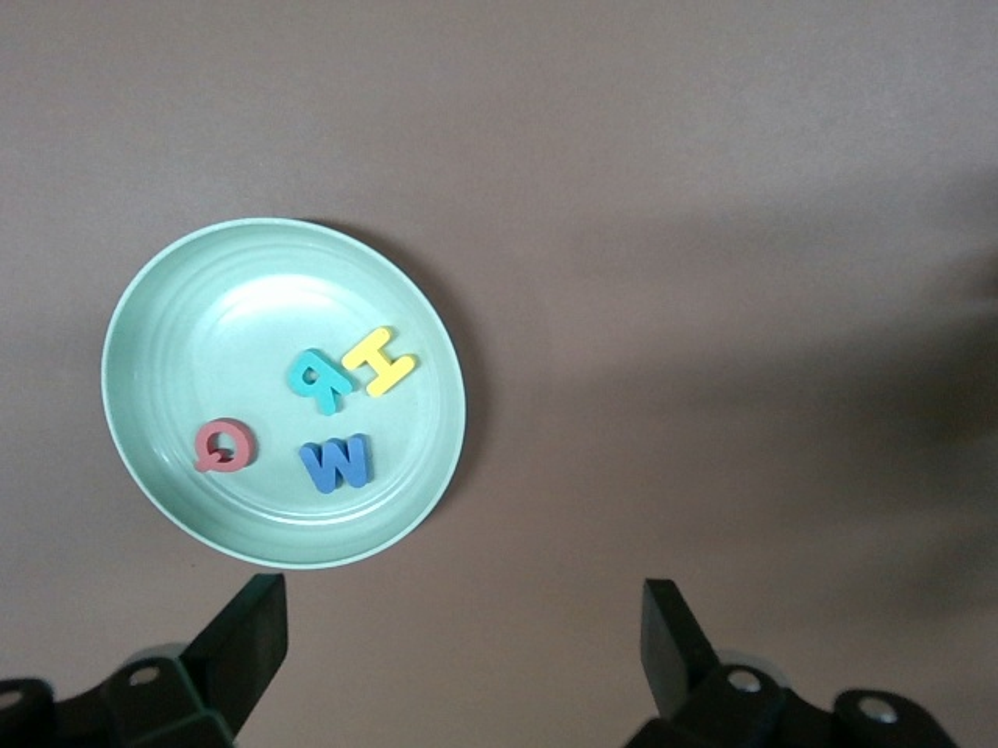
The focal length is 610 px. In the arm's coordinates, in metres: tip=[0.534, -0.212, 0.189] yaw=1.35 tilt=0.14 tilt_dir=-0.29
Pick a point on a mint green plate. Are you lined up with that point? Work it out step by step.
Mint green plate: at (209, 331)
Going straight down, the gripper lands at: (489, 410)
Offset right in the picture ≈ -0.157 m
Offset up in the picture ≈ 0.050 m
Picture right, in the arm's axes = (cos(yaw), sin(yaw)) = (cos(1.35), sin(1.35)) = (0.219, 0.976)
Picture up, in the arm's axes = (-sin(yaw), cos(yaw)) = (-0.976, 0.219)
Move = offset right × picture right + offset up × picture up = -0.157 × (0.219, 0.976) + 0.050 × (-0.976, 0.219) = (-0.083, -0.142) m
Goal = tip + move = (0.534, -0.212) + (-0.083, -0.142) = (0.451, -0.354) m
Length of the move = √((-0.083)² + (-0.142)²) = 0.164 m
Lined up (within 0.02 m)? 0.164 ≥ 0.02, so no
